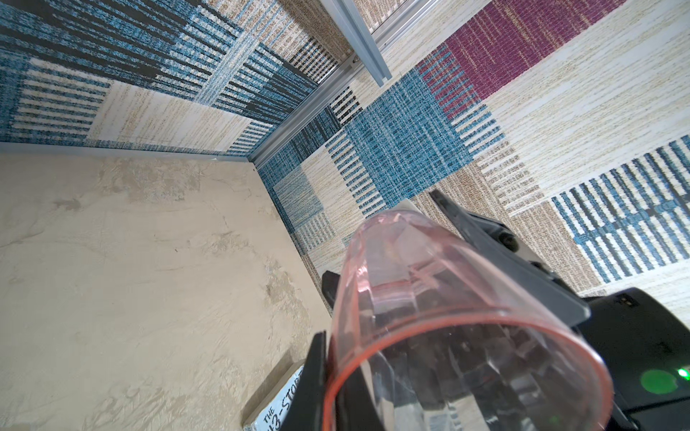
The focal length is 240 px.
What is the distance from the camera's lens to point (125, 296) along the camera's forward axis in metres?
0.295

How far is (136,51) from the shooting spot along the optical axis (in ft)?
0.961

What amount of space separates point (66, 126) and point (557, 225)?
771 mm

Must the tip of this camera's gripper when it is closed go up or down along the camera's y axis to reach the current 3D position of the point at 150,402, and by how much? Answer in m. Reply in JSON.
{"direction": "down", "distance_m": 0.153}

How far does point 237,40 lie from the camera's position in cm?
35.2

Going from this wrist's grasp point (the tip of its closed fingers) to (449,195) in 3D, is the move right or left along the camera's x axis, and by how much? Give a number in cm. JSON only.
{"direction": "right", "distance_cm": 23.7}

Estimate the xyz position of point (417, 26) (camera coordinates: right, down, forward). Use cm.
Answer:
(16.6, -33.9, 47.6)

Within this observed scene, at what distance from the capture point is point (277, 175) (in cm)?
66.3

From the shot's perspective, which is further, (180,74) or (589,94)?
(589,94)

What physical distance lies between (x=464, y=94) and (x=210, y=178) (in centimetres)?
52.3

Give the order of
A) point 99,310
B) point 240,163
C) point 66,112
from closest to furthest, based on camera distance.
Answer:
1. point 99,310
2. point 66,112
3. point 240,163

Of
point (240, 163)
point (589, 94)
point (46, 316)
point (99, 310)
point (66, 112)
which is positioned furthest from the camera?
point (240, 163)

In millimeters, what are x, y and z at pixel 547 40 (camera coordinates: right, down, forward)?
(356, -262, 401)

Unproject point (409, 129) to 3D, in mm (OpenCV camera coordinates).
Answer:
(159, -159, 509)

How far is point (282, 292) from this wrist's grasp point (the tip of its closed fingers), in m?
0.437

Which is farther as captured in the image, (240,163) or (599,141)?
(240,163)

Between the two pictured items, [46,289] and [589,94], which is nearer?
[46,289]

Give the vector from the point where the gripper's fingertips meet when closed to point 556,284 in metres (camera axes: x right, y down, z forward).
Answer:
(0.107, -0.016, 0.020)

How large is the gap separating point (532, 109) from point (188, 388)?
2.161 feet

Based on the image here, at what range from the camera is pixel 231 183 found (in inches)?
21.10

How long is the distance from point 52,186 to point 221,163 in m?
0.277

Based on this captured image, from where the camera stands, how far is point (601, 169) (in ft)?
1.291

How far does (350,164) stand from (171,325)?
435 millimetres

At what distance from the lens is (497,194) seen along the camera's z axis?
0.459 metres

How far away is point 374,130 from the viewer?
0.540 m

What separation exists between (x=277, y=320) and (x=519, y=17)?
661 millimetres

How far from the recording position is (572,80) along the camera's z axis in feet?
1.292
